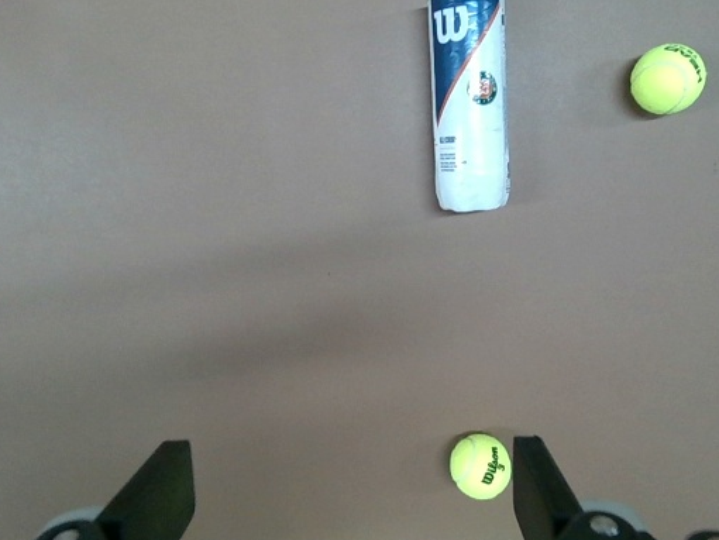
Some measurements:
Need depth of the tennis can near (470,97) from the camera. (Unit: centimeters) Return JSON.

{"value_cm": 50}

At what distance from the camera does point (389,451) appear (centimeters)? Return JSON.

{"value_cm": 66}

Depth reading at point (148,92) (centimeters)? Return JSON.

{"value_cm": 59}

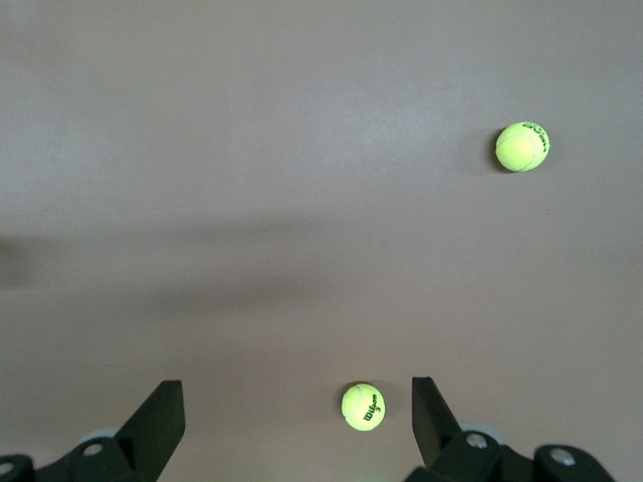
Need depth of the ball near (363,407) from the camera. (Unit: centimeters) Return JSON.

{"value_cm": 59}

At what distance from the camera does point (31,318) appear (centimeters)? Return JSON.

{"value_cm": 63}

Depth reading at point (47,287) (centimeters)? Return JSON.

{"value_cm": 62}

